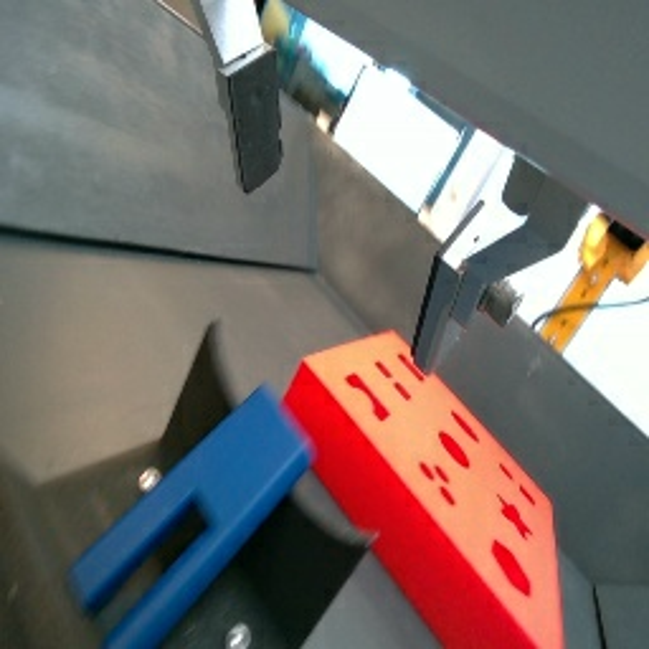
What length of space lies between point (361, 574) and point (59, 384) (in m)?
0.213

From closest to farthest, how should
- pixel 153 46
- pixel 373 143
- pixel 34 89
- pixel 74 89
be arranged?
pixel 34 89, pixel 74 89, pixel 153 46, pixel 373 143

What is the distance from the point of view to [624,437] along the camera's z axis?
482 millimetres

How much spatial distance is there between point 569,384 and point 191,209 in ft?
1.639

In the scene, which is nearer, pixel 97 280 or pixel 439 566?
pixel 439 566

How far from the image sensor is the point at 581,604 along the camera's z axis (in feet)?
1.428

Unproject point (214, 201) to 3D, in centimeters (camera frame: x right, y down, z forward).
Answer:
(-12.0, -10.8, 46.3)

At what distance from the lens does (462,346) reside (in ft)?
1.864

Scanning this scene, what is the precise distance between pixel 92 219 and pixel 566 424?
1.866ft

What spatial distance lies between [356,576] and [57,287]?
26.0cm

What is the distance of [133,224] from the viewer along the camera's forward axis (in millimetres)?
366

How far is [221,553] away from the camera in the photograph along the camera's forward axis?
0.165 m

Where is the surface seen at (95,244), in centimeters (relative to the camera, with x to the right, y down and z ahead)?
(-19.3, -5.2, 34.1)

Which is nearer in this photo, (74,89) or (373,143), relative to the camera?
(74,89)

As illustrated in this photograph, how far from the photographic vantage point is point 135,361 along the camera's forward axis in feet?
0.914

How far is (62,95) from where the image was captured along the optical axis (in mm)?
322

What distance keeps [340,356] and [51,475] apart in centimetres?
22.7

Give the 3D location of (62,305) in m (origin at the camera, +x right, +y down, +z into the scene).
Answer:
(-0.176, -0.010, 0.271)

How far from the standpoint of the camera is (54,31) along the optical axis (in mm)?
322

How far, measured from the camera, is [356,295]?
63.0cm

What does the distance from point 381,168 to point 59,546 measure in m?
2.019

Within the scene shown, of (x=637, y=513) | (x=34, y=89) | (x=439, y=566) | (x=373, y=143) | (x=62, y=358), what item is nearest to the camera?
(x=62, y=358)

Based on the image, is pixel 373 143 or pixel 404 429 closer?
pixel 404 429
